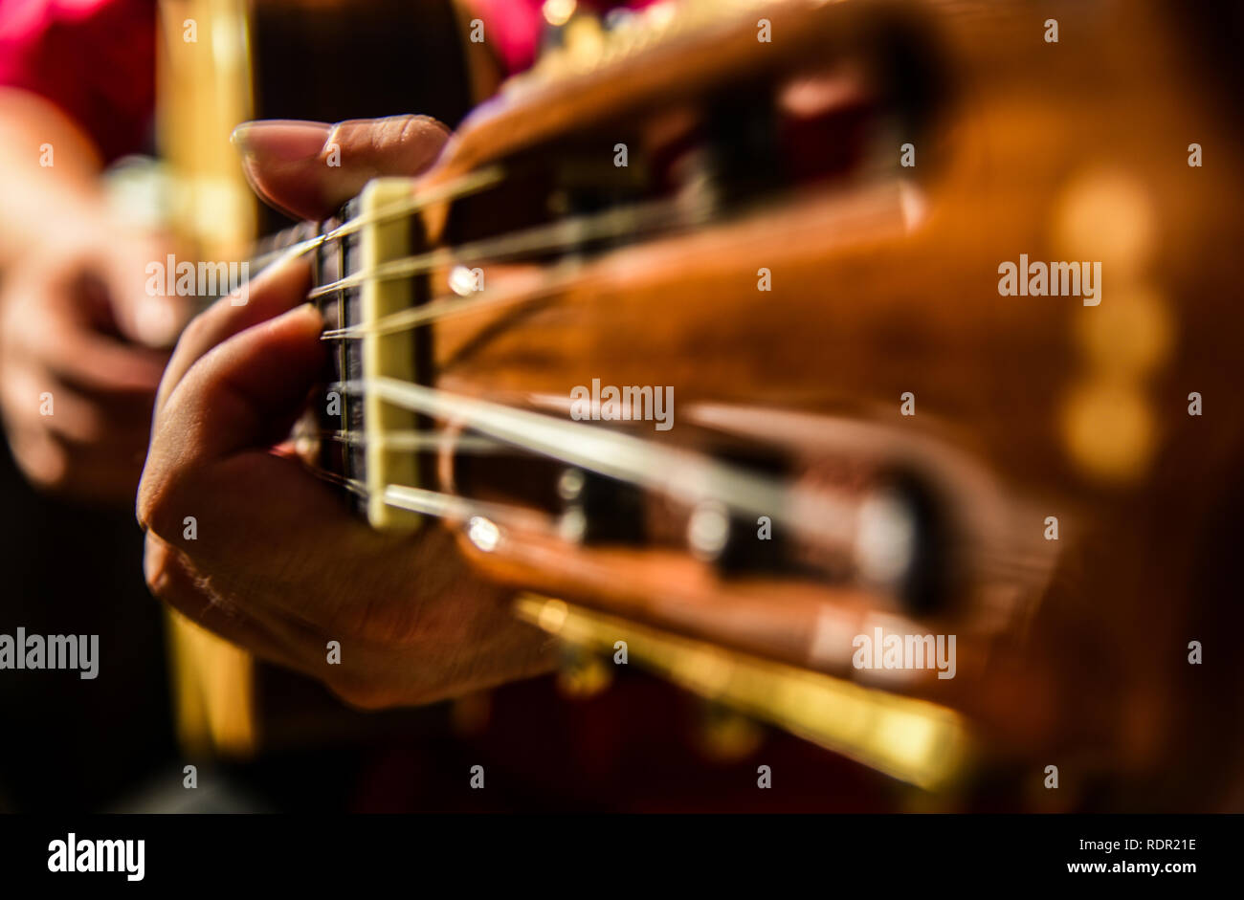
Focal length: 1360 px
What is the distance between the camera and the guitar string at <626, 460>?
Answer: 18cm
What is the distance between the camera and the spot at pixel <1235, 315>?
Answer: 14cm
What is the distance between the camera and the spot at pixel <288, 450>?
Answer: 24cm
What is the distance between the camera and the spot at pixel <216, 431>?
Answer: 23cm
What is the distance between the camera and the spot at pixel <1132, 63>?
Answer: 14cm
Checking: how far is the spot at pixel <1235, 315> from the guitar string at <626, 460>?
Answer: 8cm
